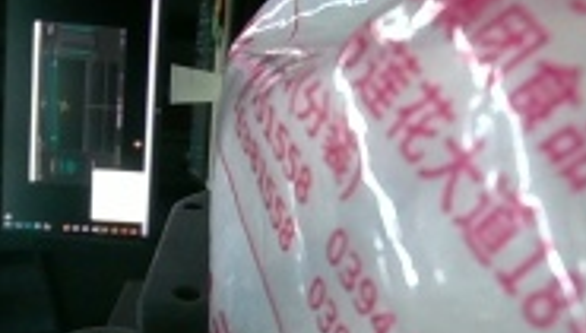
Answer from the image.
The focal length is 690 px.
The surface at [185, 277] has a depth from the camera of 0.11 meters.
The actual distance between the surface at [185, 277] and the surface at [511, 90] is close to 0.06 meters.
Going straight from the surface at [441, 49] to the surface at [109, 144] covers 1.97 meters.
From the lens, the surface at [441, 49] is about 0.07 meters away.
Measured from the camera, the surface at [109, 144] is 1.97 meters away.
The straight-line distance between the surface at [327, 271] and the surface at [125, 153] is 1.96 meters.
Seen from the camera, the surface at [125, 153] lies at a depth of 1.97 meters.
